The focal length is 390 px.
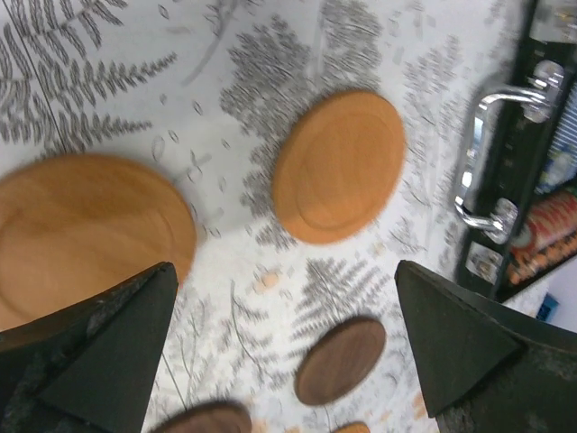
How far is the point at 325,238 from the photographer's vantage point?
234mm

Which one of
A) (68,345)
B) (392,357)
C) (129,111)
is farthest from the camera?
(392,357)

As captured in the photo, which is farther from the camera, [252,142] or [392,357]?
[392,357]

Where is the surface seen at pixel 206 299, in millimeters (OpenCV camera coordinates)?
(-45, 46, 214)

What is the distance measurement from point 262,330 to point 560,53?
24.8cm

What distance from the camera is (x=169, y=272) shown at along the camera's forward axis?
142mm

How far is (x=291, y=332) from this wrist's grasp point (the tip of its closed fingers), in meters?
0.13

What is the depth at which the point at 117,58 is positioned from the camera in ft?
0.46

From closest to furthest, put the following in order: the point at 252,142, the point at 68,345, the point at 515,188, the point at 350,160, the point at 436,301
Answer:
the point at 68,345 → the point at 436,301 → the point at 252,142 → the point at 350,160 → the point at 515,188

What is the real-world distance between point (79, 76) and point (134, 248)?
0.07 meters

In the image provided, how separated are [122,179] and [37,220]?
34 mm

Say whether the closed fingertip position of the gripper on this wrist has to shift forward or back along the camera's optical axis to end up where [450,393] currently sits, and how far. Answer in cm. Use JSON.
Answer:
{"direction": "back", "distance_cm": 4.9}

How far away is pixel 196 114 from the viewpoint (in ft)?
0.54

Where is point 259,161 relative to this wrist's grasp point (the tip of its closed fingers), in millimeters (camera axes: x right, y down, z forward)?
(-13, -47, 43)

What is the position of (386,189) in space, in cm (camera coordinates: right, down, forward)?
(6.0, -1.6, 24.2)

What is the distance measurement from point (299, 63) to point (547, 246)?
1.006 ft

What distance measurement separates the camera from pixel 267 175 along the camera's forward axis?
0.20 m

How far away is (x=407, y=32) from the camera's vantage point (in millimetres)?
205

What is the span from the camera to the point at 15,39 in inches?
4.83

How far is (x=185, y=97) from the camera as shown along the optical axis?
15.9cm

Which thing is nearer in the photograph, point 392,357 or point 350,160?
point 350,160

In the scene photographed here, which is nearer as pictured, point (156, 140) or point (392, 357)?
point (156, 140)

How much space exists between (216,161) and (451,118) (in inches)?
6.49

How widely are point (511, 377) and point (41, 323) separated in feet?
0.32

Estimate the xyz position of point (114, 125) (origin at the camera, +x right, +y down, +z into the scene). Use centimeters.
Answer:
(-6.7, -3.5, 15.0)

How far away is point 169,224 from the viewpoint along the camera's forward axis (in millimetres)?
176

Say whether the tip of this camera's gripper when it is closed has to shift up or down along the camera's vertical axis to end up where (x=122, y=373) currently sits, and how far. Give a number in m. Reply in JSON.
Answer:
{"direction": "down", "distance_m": 0.021}
